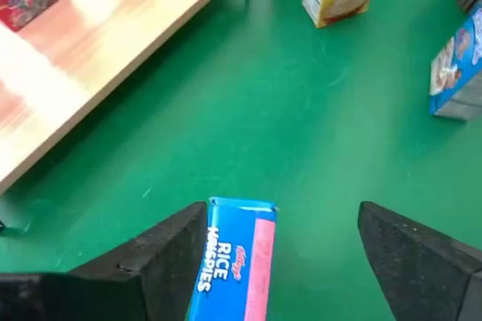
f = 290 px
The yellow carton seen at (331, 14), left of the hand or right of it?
Going by the photo, right.
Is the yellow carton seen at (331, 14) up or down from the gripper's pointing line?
Go up.
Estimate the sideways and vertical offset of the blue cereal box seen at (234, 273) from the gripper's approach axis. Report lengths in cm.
You'd move 2.2 centimeters left and 5.0 centimeters down.
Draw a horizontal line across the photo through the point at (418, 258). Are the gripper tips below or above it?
In the photo, the gripper tips are above the point at (418, 258).
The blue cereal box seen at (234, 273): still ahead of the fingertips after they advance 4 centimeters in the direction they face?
nope
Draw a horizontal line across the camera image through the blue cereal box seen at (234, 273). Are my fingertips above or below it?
The fingertips appear above the blue cereal box seen at (234, 273) in the camera image.
